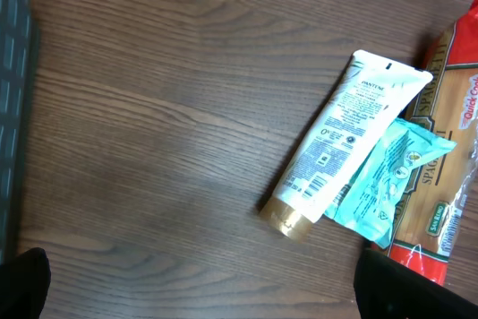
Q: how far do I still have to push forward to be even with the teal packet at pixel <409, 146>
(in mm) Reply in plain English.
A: In the pointing direction, the distance still to close between the jaws and the teal packet at pixel <409, 146> is 186 mm.
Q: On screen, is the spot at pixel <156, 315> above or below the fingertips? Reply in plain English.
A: The spot at pixel <156, 315> appears below the fingertips in the image.
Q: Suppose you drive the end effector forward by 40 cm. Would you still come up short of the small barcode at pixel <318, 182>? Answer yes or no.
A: No.
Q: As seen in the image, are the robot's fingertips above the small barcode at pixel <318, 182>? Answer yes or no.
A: No.
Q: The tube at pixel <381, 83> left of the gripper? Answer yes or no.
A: No.
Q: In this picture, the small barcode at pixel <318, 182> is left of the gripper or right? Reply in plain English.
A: The side of the gripper that the small barcode at pixel <318, 182> is on is the right.
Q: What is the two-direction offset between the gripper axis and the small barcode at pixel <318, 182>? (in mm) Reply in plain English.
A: To line the gripper up with the small barcode at pixel <318, 182> in its own frame, it should move 114 mm right and 64 mm down.
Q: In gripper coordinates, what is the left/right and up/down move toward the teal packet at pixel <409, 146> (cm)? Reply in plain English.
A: Aligning the claw with the teal packet at pixel <409, 146> in the gripper's frame takes 21 cm right and 4 cm down.
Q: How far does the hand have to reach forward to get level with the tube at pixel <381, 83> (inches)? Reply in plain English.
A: The forward distance from the fingertips along the approach axis to the tube at pixel <381, 83> is 9 in.
